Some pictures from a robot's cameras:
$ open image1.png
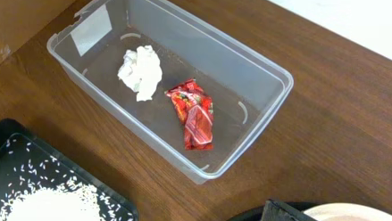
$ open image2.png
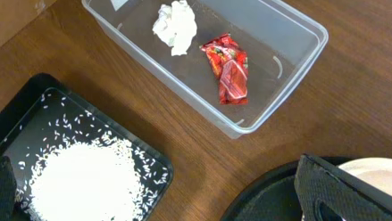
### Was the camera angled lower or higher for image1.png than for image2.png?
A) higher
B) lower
A)

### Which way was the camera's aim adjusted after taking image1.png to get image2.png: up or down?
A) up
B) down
B)

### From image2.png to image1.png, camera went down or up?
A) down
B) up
B)

